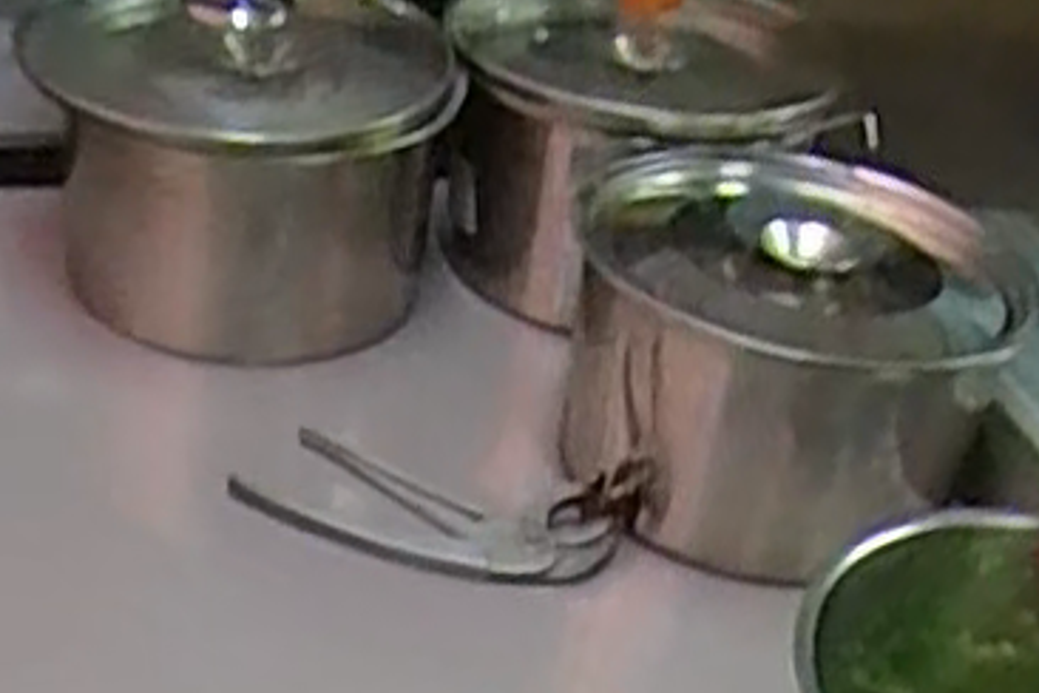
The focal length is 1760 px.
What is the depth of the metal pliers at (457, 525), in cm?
80.7
